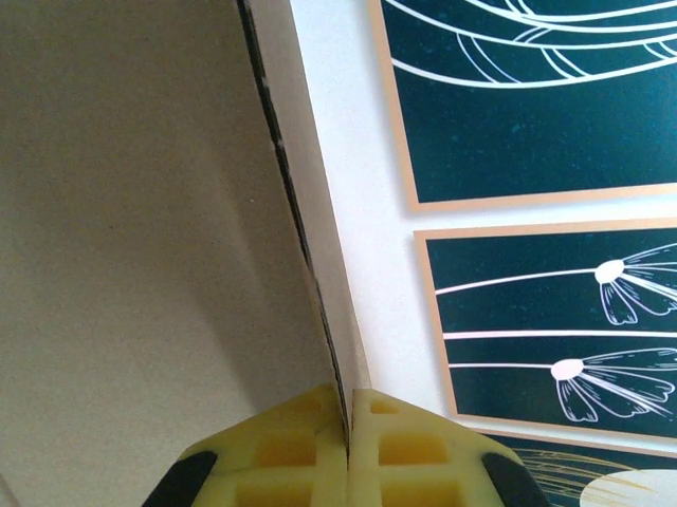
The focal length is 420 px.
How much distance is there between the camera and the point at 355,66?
339 millimetres

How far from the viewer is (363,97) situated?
13.91 inches

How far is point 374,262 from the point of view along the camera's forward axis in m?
0.46

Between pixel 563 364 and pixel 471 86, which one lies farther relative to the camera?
pixel 563 364

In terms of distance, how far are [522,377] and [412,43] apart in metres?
0.40

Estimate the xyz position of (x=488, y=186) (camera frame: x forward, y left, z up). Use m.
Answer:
(0.371, -0.135, 0.062)

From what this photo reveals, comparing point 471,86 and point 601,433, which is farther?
point 601,433

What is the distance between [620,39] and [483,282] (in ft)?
0.78

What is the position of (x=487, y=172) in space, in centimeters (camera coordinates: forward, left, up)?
(36.3, -13.1, 7.2)

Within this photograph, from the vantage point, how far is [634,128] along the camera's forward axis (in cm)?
30.8

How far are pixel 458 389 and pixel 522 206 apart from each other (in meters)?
0.29

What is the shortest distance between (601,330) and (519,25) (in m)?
0.31

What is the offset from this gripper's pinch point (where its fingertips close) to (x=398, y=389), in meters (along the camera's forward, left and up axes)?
(0.500, -0.086, -0.156)

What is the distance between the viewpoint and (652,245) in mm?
359

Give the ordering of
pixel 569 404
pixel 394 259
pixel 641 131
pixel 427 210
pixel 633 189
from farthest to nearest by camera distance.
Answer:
pixel 569 404 → pixel 394 259 → pixel 427 210 → pixel 633 189 → pixel 641 131

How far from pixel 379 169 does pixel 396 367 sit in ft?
0.96

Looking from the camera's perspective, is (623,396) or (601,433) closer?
(623,396)

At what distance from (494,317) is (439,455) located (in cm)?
42.5

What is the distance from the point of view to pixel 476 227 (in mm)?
399

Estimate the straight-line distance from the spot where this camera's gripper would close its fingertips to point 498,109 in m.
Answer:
0.31

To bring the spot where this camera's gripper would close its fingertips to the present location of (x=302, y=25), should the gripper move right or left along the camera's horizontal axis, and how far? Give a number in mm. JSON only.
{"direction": "left", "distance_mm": 29}

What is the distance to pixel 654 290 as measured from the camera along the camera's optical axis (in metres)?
0.38

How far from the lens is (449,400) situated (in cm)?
57.9

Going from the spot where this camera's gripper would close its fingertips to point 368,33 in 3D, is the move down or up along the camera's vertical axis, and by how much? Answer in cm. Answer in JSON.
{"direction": "up", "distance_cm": 20.7}

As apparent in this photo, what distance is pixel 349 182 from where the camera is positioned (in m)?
0.41

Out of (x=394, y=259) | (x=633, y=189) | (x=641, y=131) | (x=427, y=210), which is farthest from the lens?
(x=394, y=259)

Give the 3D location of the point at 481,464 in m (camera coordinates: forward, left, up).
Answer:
(0.061, -0.021, -0.031)
